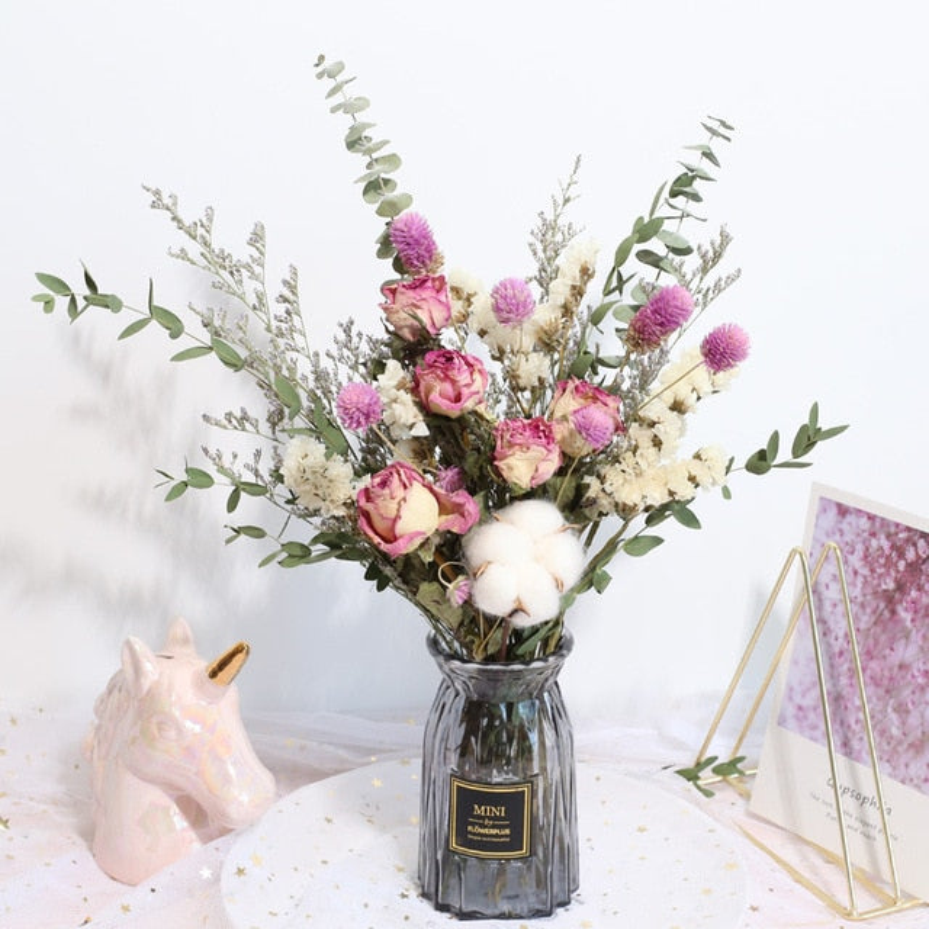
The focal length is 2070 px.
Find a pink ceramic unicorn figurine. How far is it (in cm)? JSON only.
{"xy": [172, 756], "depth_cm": 112.4}
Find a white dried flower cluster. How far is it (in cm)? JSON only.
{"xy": [661, 447], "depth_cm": 102.4}
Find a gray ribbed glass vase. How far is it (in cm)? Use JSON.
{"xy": [498, 791], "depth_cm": 106.1}
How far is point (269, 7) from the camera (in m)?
1.215
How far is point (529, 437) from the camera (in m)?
0.984
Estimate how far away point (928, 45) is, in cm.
124.9
